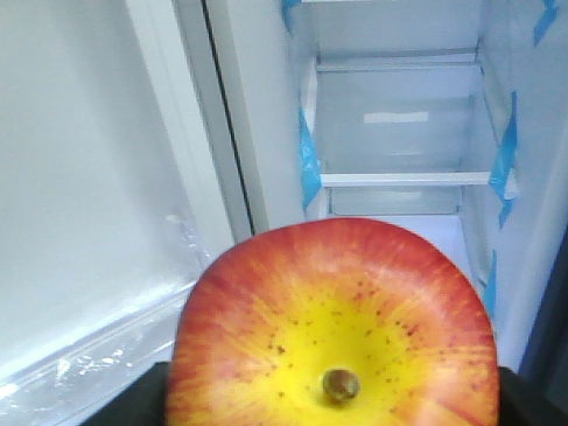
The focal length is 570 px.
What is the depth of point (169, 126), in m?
0.439
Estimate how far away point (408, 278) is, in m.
0.106
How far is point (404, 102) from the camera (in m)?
1.062
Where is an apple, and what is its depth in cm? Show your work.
Position in the image: (332, 385)
Endpoints: (168, 388), (498, 388)
Apparent size = 498 - 168 = 330 px
True size: about 5.6 cm
Distance from the camera = focal length * true size / apparent size = 570 * 5.6 / 330 = 9.7 cm
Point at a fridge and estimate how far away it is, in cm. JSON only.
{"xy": [397, 128], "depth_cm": 110.9}
